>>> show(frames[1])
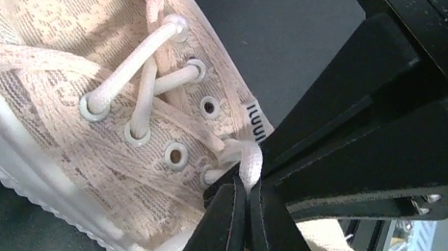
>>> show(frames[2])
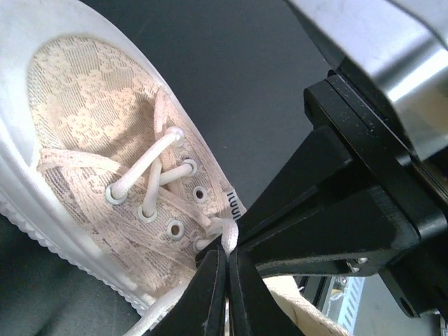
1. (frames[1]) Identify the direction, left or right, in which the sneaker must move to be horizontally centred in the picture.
right
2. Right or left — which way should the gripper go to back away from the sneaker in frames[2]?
right
